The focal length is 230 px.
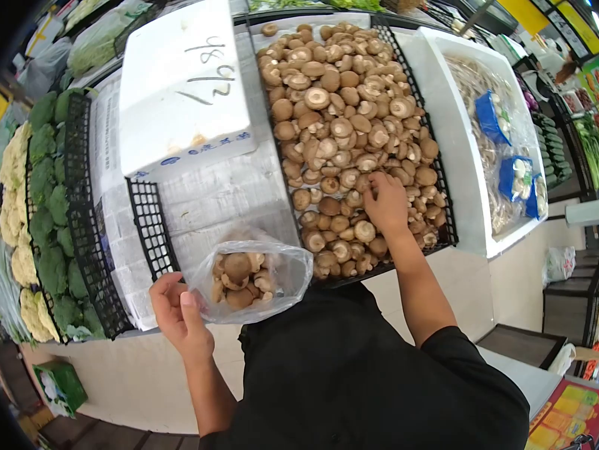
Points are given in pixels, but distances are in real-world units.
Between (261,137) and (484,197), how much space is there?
0.537 m

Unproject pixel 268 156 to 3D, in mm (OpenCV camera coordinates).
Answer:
(-75, -164, 537)

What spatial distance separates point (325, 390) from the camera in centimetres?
19.5

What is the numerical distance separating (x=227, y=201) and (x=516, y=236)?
779 mm

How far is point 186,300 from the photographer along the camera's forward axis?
0.232m

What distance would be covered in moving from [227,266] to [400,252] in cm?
30.8

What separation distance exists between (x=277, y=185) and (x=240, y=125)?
0.681 ft

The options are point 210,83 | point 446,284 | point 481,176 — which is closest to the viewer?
point 210,83

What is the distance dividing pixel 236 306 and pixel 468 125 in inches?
24.31

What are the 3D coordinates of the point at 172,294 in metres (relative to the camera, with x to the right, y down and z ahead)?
(-0.158, 0.083, 0.244)

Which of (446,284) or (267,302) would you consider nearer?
(267,302)

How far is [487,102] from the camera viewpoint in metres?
0.379

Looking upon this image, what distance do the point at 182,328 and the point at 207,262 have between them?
0.096m

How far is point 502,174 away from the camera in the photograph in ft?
1.352

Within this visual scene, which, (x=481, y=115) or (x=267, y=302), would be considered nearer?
(x=267, y=302)

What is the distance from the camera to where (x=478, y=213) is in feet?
1.361

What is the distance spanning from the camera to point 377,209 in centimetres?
43.1

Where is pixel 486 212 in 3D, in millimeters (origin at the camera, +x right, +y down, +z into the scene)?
(419, -32, 396)

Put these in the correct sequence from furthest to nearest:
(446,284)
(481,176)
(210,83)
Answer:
(446,284), (481,176), (210,83)

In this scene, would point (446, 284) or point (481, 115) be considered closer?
point (481, 115)

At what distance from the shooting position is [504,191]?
0.418 m

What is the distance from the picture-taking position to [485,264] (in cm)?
151.9

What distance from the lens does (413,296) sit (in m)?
0.357
